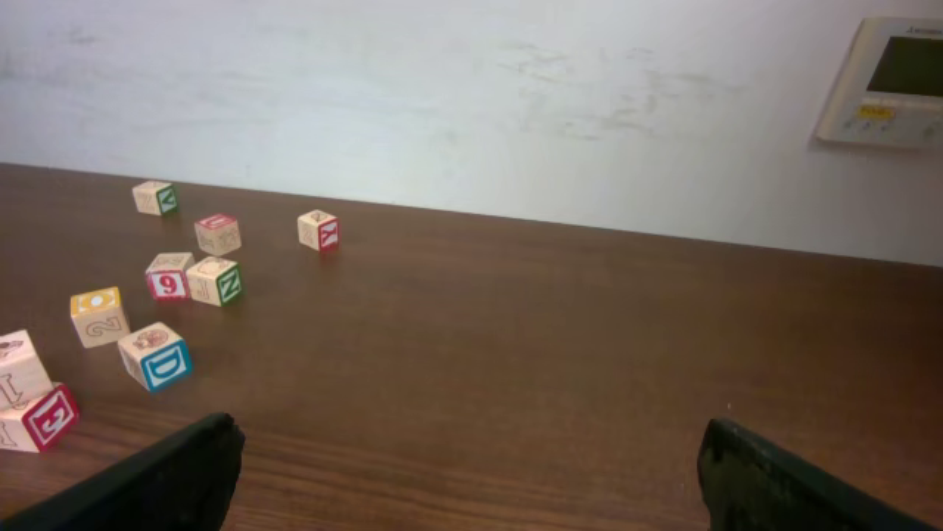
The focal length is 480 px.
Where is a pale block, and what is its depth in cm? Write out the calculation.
Position in the image: (99, 317)
Edge pixels: (91, 292), (106, 343)
Apparent size = sqrt((106 - 91)^2 + (343 - 292)^2) = 53 px
Actual size: about 4.1 cm
Distance from the camera = focal length * actual size / apparent size = 480 * 4.1 / 53 = 37.1 cm
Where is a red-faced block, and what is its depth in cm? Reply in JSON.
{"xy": [37, 421], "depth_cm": 27.1}
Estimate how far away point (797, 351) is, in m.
0.420
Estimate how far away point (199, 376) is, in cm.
33.7
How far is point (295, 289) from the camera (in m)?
0.445
